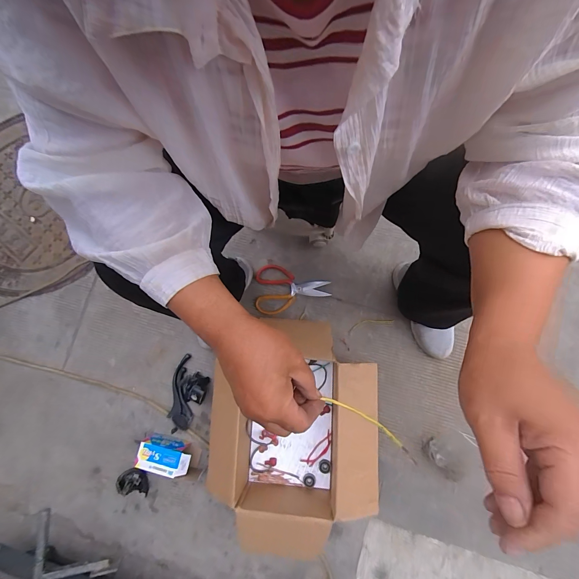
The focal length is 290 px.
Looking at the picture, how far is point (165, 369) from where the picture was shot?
0.769 metres

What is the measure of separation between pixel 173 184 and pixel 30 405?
86.8 cm

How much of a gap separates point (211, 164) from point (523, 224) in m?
0.285

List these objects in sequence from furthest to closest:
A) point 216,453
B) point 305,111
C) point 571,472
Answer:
point 216,453 > point 305,111 > point 571,472

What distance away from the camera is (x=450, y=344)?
2.344 feet

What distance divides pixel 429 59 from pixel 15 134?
1108 millimetres

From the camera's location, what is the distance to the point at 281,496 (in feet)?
2.262

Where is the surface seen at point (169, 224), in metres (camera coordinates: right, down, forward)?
(-0.116, -0.063, 0.283)

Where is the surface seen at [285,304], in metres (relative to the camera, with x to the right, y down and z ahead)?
(-0.012, 0.039, 0.783)

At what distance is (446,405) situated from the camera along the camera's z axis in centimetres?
71.5

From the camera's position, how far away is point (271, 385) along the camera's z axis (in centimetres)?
25.3

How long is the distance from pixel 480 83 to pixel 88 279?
0.920 meters

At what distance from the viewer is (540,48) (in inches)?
6.98

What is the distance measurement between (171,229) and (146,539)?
2.761 feet

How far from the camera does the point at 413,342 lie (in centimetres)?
76.0

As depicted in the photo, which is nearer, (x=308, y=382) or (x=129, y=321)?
(x=308, y=382)

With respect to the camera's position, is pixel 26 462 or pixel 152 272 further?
pixel 26 462

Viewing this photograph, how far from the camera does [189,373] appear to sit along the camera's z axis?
2.518 ft

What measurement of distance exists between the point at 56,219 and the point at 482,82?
3.360 feet

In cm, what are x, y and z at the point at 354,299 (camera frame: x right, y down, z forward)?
(17.1, 2.7, 77.7)

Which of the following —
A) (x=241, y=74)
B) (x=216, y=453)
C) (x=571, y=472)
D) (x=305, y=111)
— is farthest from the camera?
(x=216, y=453)

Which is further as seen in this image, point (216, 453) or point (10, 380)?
point (10, 380)

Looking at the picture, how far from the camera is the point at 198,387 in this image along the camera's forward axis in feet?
2.400
